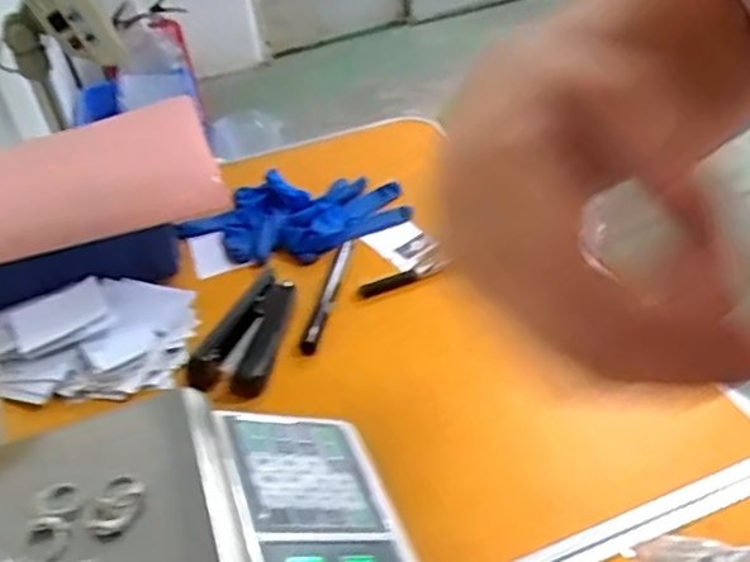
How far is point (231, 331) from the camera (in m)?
0.592
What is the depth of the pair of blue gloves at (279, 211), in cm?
74.3
